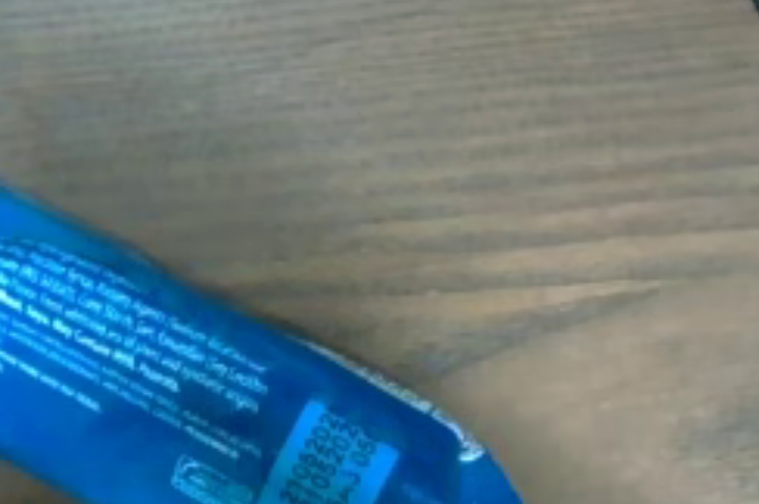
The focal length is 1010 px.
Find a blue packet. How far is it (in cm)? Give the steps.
Location: (1, 318)
Edges: (2, 456), (114, 241)
Size in pixels = √((114 − 2)² + (456 − 241)²) = 242 px
True size ≈ 4.3 cm
Distance from the camera = focal length × true size ÷ size in pixels = 1010 × 4.3 ÷ 242 = 17.9 cm
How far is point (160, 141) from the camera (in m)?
0.24
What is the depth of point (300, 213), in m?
0.23
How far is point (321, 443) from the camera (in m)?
0.16
